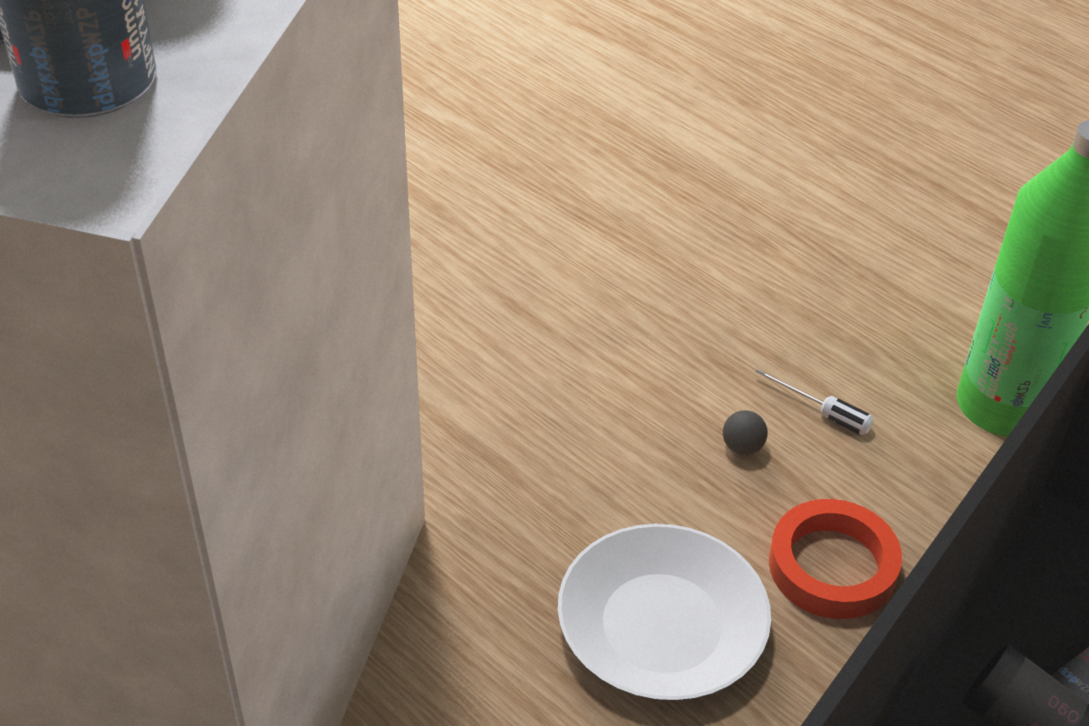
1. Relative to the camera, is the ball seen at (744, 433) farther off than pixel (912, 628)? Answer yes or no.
Yes.
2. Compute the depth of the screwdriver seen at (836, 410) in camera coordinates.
Estimated at 140 centimeters.
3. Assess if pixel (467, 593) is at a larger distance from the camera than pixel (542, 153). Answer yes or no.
No.
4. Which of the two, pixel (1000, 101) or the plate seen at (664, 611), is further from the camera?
It's pixel (1000, 101).
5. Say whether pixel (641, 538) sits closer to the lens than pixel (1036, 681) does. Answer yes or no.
No.
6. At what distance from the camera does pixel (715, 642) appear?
It's roughly 124 centimeters from the lens.
